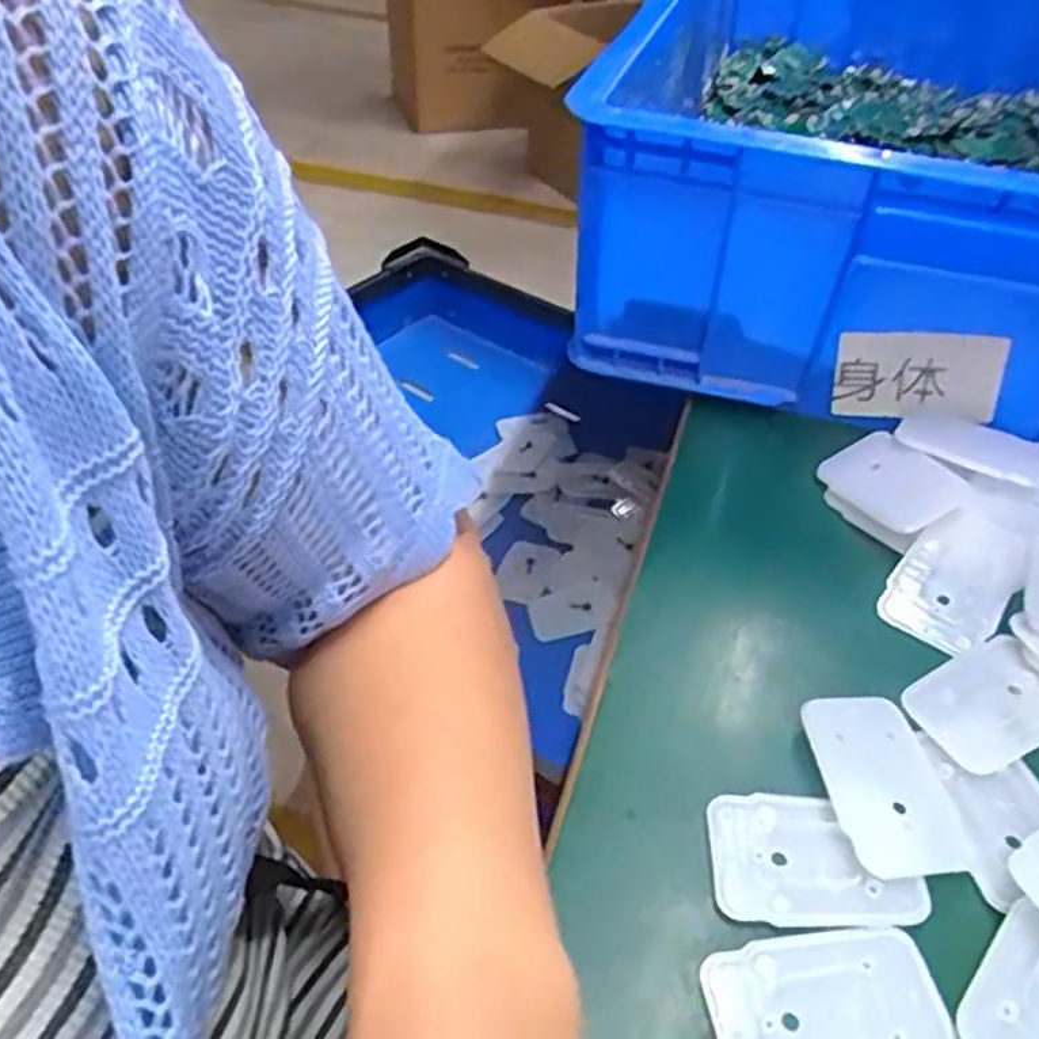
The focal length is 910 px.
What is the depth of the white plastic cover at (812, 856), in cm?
30.0
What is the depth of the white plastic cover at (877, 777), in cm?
32.0
